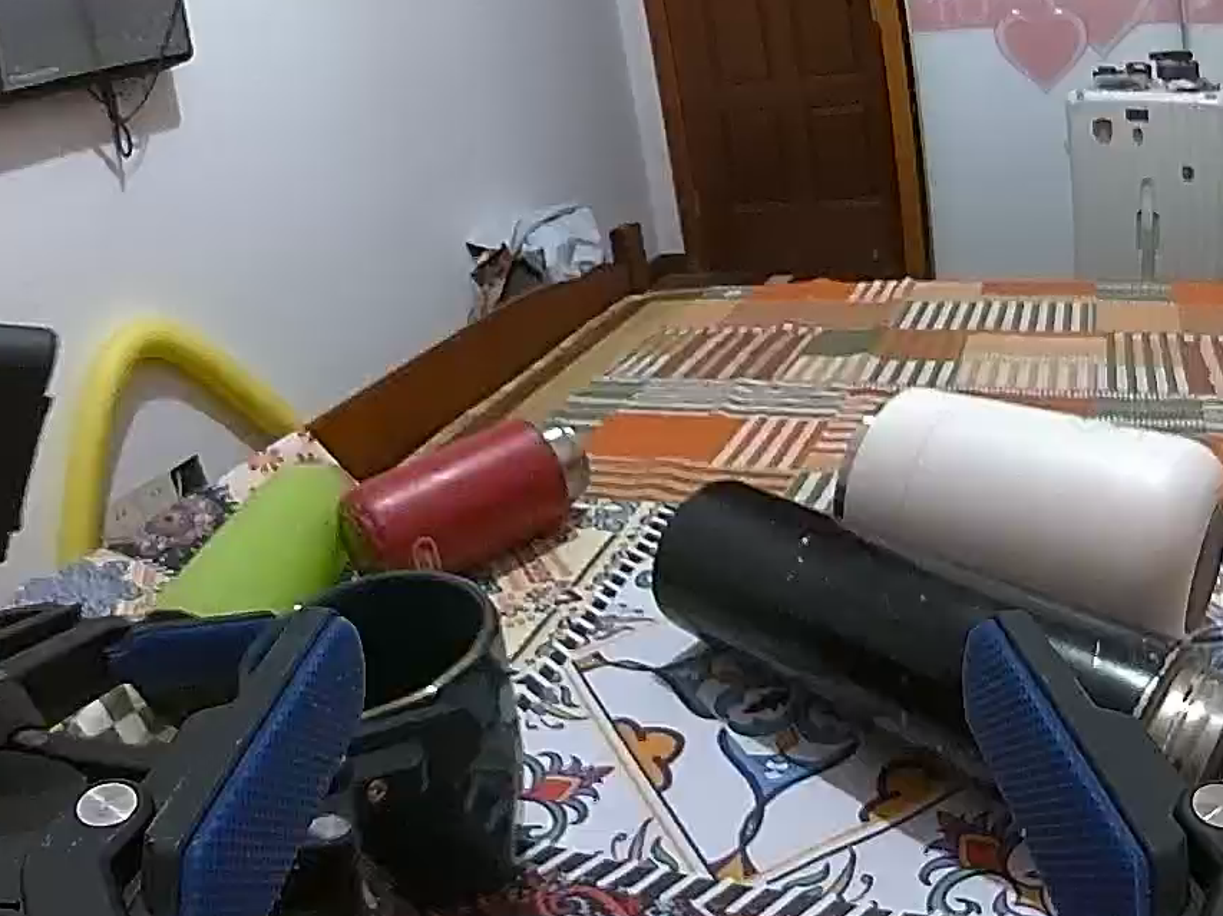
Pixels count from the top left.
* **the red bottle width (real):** 6cm
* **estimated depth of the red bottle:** 42cm
